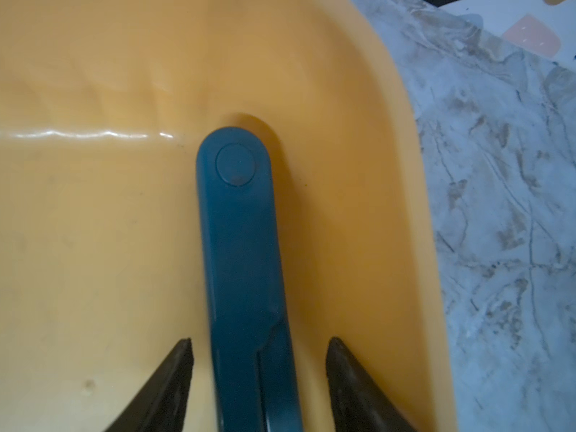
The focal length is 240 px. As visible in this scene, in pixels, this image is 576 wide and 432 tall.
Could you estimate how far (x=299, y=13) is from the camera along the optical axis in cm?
6.5

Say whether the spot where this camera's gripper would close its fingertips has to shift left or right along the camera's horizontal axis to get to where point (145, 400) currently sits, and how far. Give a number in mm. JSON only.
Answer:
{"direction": "left", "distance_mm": 28}

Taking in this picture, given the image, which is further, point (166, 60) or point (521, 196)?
point (521, 196)

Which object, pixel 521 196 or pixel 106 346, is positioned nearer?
pixel 106 346

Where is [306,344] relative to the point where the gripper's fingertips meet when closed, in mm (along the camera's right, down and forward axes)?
(19, 8, 25)

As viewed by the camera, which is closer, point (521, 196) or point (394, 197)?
point (394, 197)

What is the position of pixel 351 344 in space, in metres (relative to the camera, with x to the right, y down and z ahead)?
(0.023, 0.044, 0.092)

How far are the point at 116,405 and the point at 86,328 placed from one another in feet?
0.108

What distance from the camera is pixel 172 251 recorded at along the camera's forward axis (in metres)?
0.106

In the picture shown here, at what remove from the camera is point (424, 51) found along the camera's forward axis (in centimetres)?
17.1

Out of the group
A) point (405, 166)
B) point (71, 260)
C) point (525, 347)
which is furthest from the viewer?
point (525, 347)

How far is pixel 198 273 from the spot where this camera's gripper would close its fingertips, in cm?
4.3

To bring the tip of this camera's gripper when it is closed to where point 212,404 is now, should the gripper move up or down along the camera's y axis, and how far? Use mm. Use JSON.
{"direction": "down", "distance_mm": 30}

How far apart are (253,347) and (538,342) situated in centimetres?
20.3

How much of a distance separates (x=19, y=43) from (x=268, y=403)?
13.7cm

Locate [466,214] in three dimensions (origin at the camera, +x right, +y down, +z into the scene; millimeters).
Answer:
(114, -1, 171)

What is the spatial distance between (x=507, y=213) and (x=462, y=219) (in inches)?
1.53

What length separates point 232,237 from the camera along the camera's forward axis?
3.57 inches

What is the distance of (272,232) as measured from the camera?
0.096 meters

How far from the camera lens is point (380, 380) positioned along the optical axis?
7.9 centimetres

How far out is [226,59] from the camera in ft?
0.261

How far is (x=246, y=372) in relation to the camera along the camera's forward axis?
0.289ft

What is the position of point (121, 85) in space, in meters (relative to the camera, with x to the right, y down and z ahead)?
(-0.062, -0.045, 0.083)

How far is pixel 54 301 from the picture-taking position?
9.0 centimetres

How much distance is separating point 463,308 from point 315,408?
11.0 cm

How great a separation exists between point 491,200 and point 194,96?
195mm

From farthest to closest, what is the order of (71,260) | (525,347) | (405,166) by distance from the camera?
(525,347), (71,260), (405,166)
